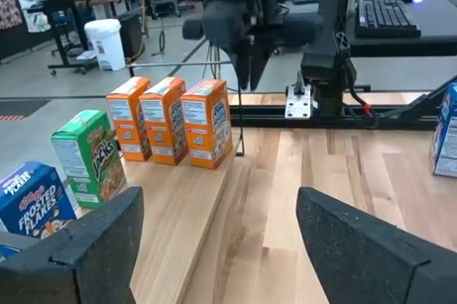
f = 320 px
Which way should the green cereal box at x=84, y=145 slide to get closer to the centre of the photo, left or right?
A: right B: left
A
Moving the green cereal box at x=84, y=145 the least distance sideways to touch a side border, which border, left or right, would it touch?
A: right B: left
B
